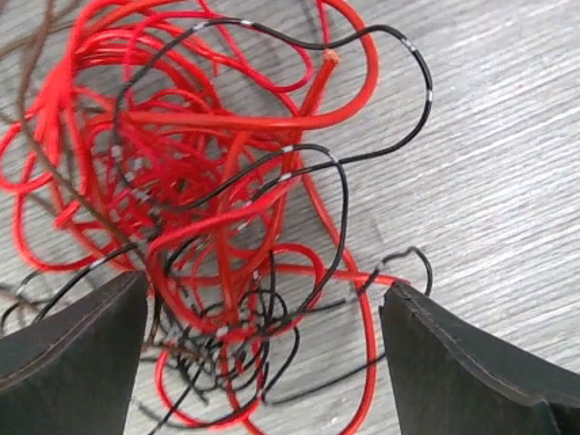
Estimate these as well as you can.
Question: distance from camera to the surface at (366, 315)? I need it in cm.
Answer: 19

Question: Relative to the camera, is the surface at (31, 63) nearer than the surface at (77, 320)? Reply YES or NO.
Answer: NO

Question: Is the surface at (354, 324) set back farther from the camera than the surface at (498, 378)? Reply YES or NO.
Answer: YES

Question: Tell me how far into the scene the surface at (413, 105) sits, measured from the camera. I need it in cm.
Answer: 18

